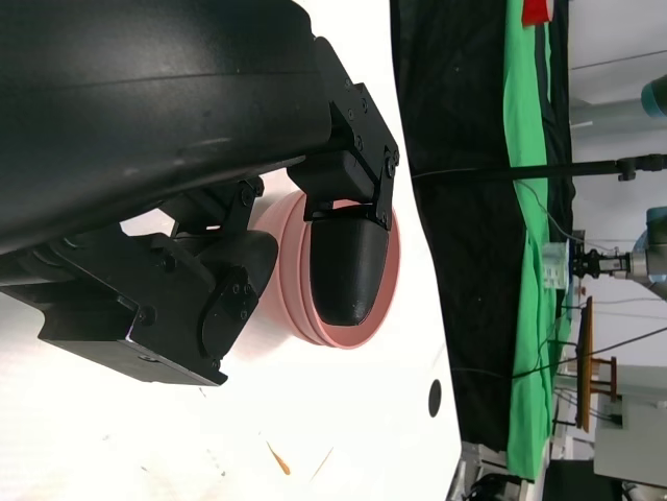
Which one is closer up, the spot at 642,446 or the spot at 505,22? The spot at 505,22
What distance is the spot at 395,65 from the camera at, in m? 0.870 m
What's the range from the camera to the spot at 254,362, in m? 0.316 m
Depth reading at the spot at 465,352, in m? 0.990 m
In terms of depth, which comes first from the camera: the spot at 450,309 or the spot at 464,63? The spot at 464,63
